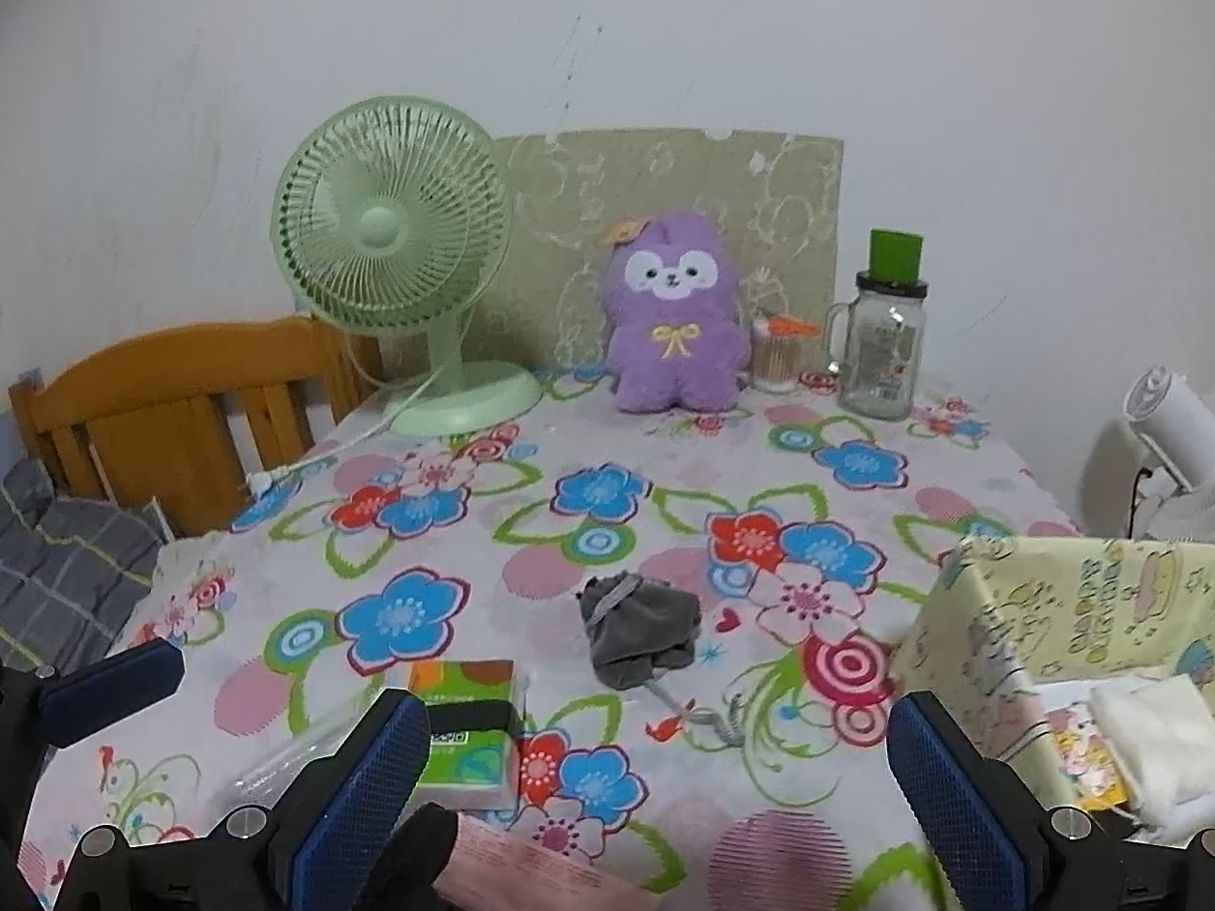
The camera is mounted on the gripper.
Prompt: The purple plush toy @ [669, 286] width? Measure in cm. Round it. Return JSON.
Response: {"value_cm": 13}

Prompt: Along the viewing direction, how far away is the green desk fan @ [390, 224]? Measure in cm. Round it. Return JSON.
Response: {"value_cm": 39}

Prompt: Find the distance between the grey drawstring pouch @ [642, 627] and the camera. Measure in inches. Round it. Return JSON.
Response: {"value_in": 11}

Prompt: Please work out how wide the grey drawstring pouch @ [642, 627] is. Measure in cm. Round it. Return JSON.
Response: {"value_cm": 6}

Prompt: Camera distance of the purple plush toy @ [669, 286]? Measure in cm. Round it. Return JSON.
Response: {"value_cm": 54}

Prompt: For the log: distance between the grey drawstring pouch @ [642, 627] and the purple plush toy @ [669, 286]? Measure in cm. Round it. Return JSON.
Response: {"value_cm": 38}

